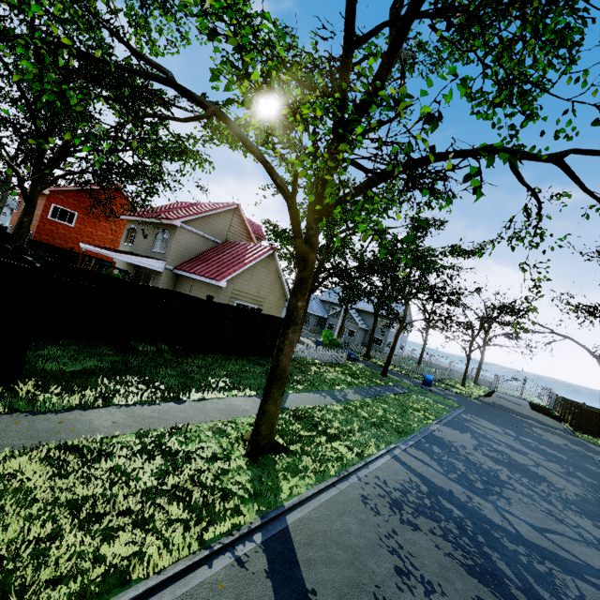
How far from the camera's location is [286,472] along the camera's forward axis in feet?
20.0

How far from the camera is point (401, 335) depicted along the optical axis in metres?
52.8

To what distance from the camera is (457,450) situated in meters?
11.1

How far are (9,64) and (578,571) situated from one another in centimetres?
3229

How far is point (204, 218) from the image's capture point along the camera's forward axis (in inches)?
851

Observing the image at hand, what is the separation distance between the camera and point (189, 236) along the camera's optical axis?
21.0 m

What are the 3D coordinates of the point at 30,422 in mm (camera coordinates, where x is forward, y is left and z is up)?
(5117, 4597, -2087)

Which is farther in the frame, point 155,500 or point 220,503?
point 220,503

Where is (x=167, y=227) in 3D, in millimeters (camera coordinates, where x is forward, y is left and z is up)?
(20922, 9251, 5067)

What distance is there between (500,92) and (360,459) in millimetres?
8252

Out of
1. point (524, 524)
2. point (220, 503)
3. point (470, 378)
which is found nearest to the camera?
point (220, 503)

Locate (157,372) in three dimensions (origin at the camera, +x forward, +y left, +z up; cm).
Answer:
(895, 427, -217)

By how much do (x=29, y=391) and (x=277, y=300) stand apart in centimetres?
1662

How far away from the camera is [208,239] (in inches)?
874

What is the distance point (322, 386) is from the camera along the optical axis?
14102 mm

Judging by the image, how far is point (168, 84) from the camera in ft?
17.8

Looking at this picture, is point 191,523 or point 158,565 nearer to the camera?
point 158,565

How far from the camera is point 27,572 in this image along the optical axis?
290 cm

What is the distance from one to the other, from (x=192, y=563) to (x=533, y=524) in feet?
26.2

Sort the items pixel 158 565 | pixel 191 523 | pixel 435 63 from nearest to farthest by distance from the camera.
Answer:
pixel 158 565 → pixel 191 523 → pixel 435 63

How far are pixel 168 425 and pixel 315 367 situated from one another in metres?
12.6

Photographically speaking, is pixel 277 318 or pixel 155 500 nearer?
pixel 155 500

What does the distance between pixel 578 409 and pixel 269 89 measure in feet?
120
